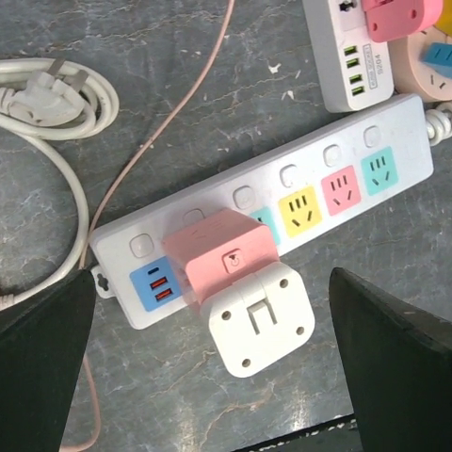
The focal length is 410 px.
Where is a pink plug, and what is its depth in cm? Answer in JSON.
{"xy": [398, 18], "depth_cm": 28.5}
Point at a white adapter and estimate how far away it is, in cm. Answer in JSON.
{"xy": [351, 58], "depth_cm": 31.6}
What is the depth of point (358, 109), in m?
0.345
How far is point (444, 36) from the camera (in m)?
0.345
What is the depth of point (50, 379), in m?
0.108
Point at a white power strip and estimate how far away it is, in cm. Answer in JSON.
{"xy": [310, 184], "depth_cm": 32.6}
